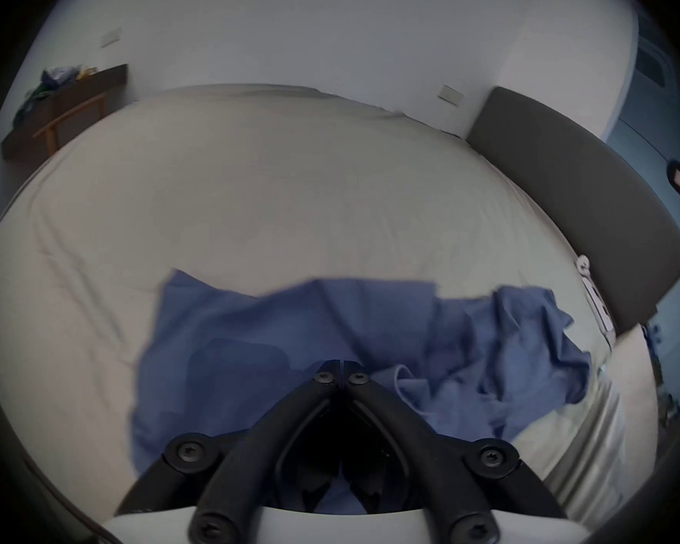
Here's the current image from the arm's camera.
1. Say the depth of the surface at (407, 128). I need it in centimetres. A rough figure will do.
Around 78 cm.
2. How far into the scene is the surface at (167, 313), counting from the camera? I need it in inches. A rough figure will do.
Around 5 in.
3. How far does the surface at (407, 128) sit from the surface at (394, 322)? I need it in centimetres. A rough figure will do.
Around 93 cm.
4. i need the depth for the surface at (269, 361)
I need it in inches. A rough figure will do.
Around 5 in.
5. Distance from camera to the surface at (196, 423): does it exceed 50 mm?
Yes.
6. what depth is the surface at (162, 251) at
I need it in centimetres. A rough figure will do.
Around 16 cm.
